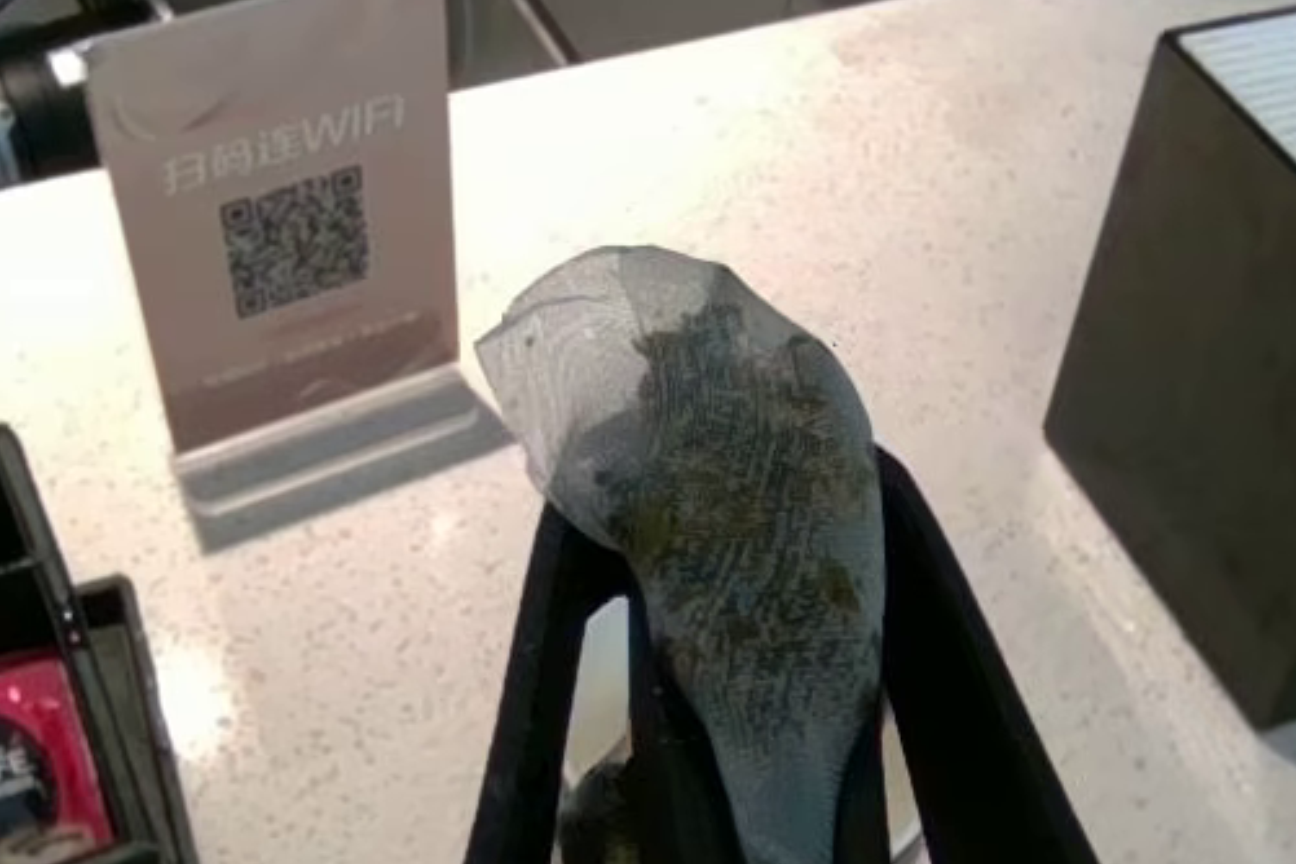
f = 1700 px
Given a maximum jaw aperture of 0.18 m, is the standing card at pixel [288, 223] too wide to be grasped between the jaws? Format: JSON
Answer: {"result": false}
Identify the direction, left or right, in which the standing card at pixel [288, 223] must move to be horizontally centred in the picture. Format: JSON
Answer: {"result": "right"}
